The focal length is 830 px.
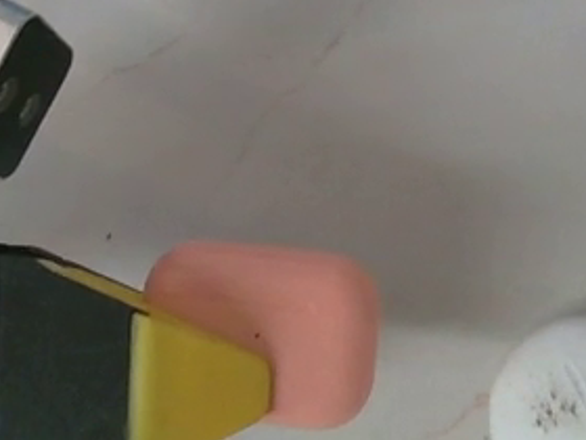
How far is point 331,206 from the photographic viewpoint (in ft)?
1.036

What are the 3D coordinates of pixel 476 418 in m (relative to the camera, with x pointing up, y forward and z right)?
(-0.058, 0.245, 0.053)

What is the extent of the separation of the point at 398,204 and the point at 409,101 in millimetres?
40

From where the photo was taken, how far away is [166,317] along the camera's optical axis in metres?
0.187

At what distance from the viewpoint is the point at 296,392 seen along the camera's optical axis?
0.200 m

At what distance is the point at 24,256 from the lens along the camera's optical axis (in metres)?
0.183

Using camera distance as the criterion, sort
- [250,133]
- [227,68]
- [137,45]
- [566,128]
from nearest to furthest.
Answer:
[566,128], [250,133], [227,68], [137,45]

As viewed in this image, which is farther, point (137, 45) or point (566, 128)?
point (137, 45)

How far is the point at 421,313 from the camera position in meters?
0.271

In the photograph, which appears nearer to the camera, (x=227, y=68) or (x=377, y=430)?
(x=377, y=430)

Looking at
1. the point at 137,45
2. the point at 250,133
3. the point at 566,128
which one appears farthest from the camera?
the point at 137,45

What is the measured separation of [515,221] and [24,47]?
0.153 m

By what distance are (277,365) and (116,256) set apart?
0.228 m

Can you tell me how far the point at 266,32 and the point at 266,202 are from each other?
89 mm

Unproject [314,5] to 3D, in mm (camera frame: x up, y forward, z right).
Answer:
(94, 363, 9)

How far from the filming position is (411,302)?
275 mm

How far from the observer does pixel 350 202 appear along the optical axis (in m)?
0.309

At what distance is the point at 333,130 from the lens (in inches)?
12.94

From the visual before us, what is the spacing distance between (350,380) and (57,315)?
71 millimetres

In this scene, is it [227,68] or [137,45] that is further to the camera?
[137,45]

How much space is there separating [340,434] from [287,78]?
0.158m

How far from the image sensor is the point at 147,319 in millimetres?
179

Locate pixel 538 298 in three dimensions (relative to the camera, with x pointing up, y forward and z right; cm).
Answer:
(-2.3, 24.4, 7.0)
